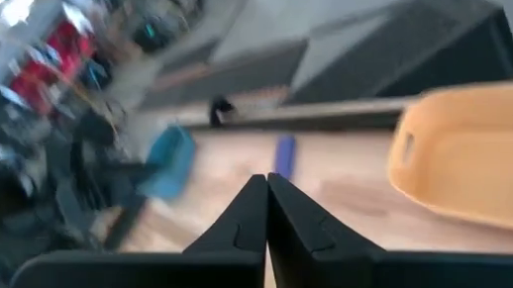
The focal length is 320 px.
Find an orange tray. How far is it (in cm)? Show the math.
Location: (469, 151)
Edge pixels: (467, 87), (467, 219)
Apparent span = 219 - 87 = 132 px
Physical span ≈ 11.1 cm
Depth = focal length * physical span / apparent span = 320 * 11.1 / 132 = 26.9 cm
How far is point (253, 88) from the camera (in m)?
2.43
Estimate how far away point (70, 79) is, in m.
4.32
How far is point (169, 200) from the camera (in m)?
0.64
